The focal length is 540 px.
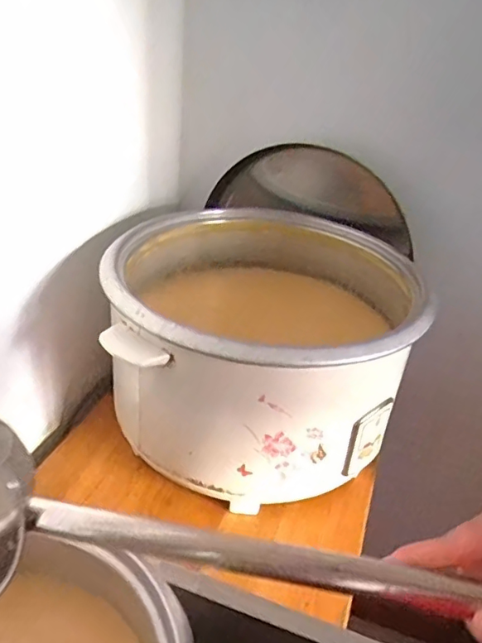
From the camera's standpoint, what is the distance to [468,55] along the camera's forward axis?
1.254 feet

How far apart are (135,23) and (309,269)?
0.456 meters

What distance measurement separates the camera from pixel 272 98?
809mm

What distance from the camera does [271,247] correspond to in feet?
2.952

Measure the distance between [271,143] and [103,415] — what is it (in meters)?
0.517

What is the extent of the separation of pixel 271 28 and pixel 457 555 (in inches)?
25.81

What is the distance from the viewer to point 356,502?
727mm

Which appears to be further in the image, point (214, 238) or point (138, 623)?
point (214, 238)

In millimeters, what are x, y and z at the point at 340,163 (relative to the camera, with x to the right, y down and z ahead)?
(157, -249, 845)

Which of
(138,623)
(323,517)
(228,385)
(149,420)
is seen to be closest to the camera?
(138,623)

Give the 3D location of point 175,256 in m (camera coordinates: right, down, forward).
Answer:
(-0.102, -0.102, 0.851)

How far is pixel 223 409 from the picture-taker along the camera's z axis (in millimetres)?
600

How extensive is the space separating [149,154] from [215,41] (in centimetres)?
22.0

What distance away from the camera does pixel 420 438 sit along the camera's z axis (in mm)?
1053

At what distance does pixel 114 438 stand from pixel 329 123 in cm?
53.2

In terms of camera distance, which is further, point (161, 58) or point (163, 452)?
point (161, 58)

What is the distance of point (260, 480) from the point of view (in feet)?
2.093

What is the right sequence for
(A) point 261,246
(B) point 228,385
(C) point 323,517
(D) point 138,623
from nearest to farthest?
(D) point 138,623, (B) point 228,385, (C) point 323,517, (A) point 261,246

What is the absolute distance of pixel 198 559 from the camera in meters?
0.319

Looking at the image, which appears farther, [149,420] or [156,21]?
[156,21]

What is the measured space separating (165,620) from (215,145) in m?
0.774

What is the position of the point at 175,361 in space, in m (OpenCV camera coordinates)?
(-0.072, 0.043, 0.588)

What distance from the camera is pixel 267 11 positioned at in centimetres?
69.3
